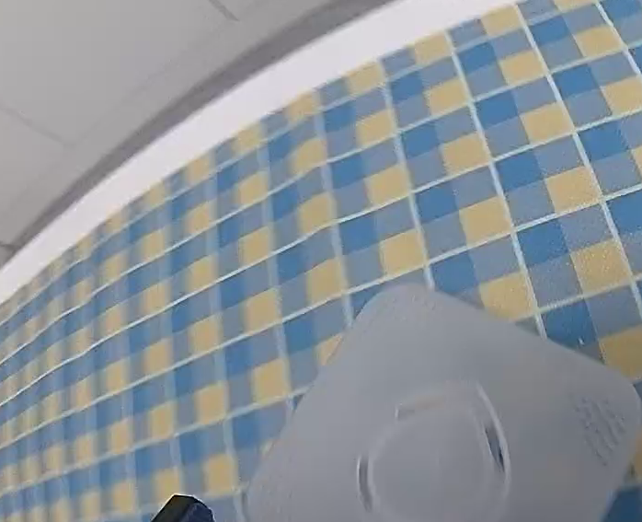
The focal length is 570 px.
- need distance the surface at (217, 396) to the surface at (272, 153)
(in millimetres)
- about 93 millimetres
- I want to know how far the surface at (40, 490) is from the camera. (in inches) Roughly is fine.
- about 10 inches
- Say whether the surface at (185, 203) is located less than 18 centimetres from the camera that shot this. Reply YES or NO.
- NO
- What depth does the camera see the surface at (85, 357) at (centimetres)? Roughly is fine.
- about 25 centimetres
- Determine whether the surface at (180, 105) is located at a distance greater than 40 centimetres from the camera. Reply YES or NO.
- YES
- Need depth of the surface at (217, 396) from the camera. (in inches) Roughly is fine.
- about 8 inches
